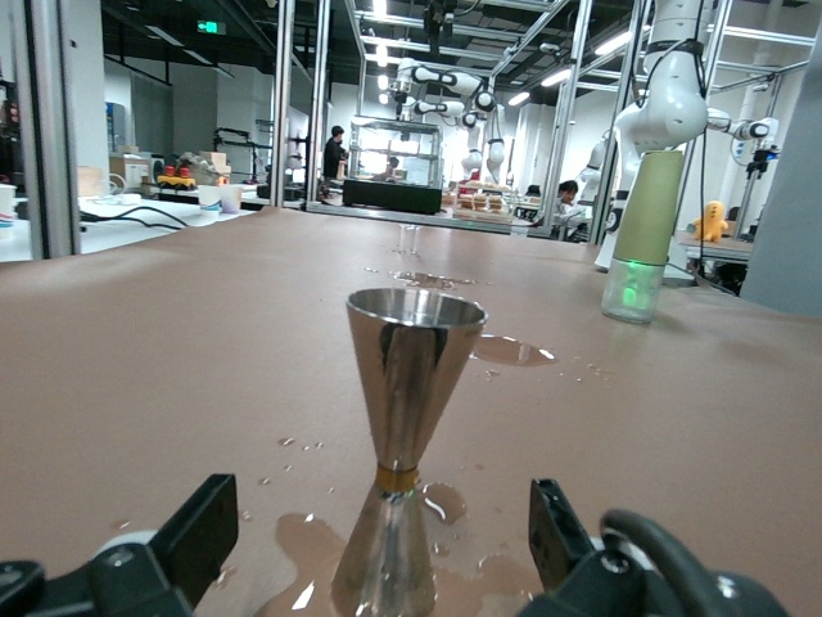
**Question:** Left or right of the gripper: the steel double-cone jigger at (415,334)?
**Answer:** right

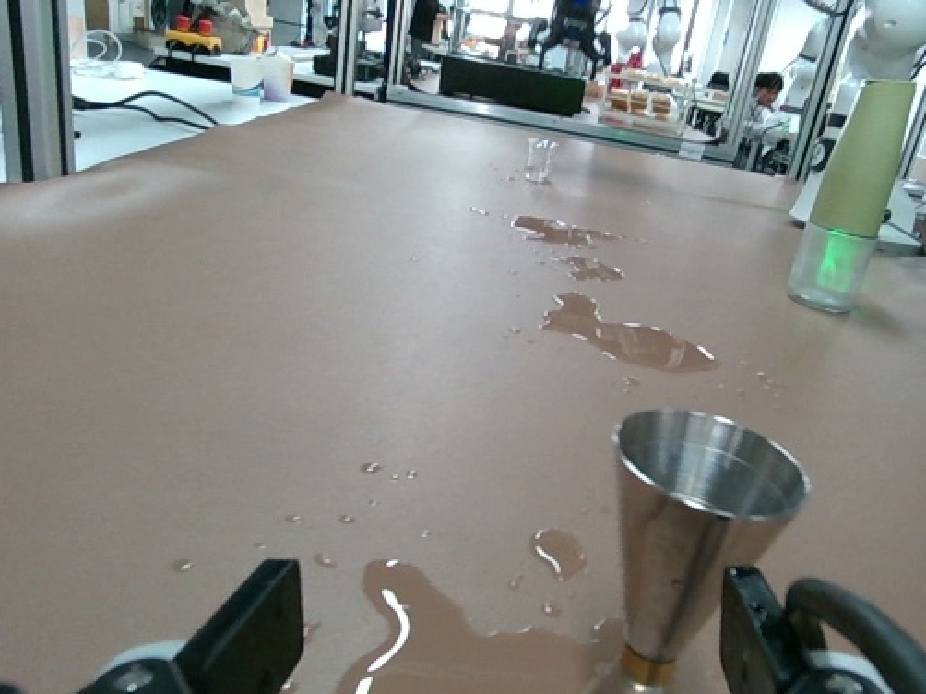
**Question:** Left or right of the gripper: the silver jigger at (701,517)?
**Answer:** right

